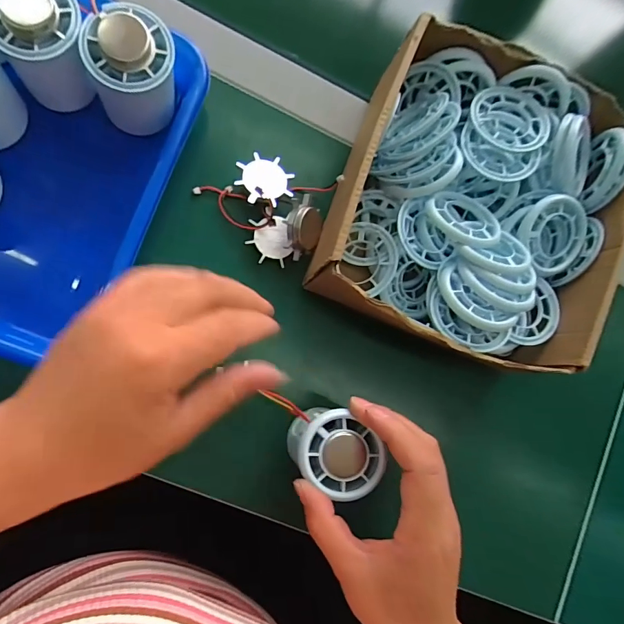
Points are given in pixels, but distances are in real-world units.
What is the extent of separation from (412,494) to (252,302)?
13.6 cm

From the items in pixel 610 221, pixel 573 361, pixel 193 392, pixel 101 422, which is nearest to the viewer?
pixel 101 422

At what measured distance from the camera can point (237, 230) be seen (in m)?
0.30

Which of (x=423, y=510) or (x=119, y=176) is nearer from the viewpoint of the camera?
(x=423, y=510)

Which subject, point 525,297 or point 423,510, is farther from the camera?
point 525,297

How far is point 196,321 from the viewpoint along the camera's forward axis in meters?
0.18

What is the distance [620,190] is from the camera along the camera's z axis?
0.33 meters

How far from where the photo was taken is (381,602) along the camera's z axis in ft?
0.70

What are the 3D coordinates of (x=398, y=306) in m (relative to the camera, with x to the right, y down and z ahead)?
(0.064, -0.002, 0.321)

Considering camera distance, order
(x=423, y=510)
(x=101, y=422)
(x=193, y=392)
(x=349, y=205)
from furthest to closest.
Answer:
(x=349, y=205) → (x=423, y=510) → (x=193, y=392) → (x=101, y=422)

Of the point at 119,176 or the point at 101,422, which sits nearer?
the point at 101,422

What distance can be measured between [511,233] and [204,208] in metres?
0.23

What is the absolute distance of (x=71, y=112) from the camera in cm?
28.5

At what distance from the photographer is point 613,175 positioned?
32.6 cm

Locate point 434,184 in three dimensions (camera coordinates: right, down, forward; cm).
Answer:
(8.4, -8.8, 30.7)

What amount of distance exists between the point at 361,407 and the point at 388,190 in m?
0.17

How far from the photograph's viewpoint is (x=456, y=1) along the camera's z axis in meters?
0.94

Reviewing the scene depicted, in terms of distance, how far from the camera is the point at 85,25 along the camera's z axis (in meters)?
0.24

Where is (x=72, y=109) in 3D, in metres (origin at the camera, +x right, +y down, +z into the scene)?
(-0.173, -0.142, 0.283)

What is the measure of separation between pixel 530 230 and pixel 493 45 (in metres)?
0.13

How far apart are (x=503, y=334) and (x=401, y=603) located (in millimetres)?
183

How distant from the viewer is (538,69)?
32.3 cm

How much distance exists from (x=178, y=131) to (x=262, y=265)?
10.8cm
